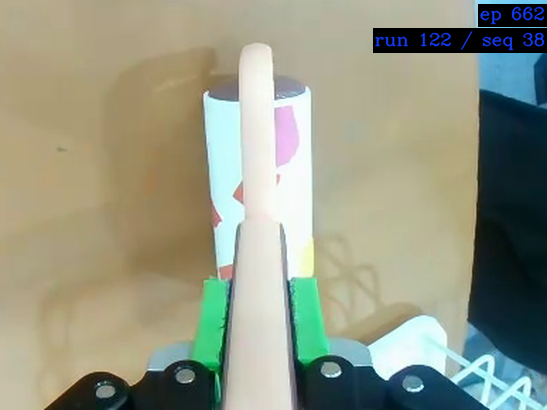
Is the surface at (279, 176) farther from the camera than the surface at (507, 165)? No.
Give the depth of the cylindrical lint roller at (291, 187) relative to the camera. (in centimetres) 18.5 centimeters.
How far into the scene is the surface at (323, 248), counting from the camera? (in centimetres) 28.7 centimeters.
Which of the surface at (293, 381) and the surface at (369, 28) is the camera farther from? The surface at (369, 28).
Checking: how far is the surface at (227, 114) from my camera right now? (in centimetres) 18.0 centimeters.
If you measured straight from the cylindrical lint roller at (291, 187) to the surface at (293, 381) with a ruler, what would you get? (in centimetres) 8.6 centimeters.
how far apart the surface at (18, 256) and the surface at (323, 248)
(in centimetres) 16.1 centimeters.
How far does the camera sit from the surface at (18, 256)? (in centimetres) 20.2 centimeters.
